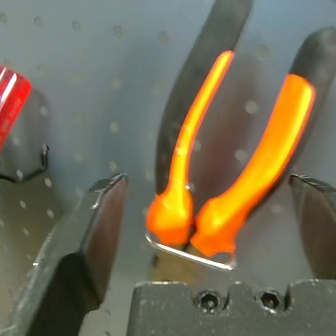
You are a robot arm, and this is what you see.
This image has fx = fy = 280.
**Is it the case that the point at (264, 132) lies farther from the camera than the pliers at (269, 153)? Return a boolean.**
True

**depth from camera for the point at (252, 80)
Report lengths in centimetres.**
The point at (252, 80) sits about 13.3 cm away.

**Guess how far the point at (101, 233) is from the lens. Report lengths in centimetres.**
9.3 cm, roughly.

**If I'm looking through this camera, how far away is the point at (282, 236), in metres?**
I'd say 0.151 m.

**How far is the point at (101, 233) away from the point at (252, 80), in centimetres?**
About 9.9 cm.

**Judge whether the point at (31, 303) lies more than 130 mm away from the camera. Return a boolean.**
False

